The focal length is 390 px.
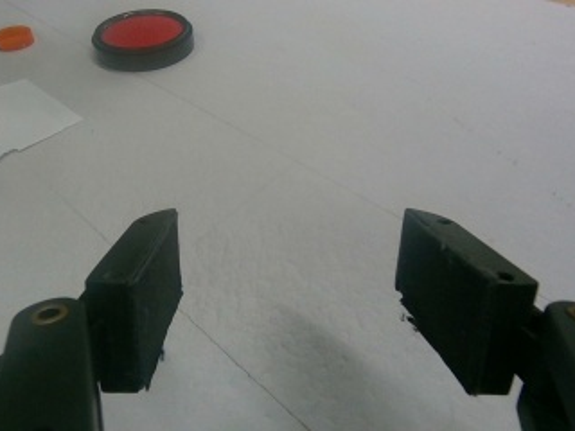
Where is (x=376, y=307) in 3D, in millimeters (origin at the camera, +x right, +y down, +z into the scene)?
(32, 33, 144)

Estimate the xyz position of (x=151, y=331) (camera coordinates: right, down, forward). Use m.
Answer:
(-0.026, 0.022, 0.074)

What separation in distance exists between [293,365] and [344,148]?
115 millimetres

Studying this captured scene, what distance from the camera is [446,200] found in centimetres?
18.2

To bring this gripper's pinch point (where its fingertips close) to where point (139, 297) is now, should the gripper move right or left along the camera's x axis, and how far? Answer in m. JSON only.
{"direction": "left", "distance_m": 0.025}

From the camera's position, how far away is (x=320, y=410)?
0.394ft

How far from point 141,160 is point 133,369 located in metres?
0.14

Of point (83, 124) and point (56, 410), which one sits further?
point (83, 124)

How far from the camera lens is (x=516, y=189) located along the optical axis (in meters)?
0.19

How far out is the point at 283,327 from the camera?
13.7cm

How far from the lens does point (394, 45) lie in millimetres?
281

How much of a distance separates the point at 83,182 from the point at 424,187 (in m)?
0.16

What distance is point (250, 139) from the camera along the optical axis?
206 mm

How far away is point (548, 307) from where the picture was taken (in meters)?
0.07

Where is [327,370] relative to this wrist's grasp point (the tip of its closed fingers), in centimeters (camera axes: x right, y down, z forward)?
(1.4, 4.4, 1.5)

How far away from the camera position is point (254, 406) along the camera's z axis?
0.12 meters

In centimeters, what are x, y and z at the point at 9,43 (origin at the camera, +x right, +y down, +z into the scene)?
(-19.8, -12.3, 26.1)

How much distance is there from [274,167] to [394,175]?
5.8 cm

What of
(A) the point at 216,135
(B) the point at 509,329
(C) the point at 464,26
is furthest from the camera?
(C) the point at 464,26

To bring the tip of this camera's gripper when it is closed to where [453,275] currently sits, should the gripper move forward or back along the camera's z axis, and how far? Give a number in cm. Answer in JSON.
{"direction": "back", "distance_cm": 3.5}

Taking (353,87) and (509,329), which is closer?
(509,329)

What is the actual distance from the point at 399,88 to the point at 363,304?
0.15 metres

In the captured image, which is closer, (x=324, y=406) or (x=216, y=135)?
(x=324, y=406)

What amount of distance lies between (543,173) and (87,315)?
0.21m

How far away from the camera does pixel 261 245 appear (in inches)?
6.30

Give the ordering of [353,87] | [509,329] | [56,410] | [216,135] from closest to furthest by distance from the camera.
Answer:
[56,410] → [509,329] → [216,135] → [353,87]

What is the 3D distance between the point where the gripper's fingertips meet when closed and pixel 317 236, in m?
0.05
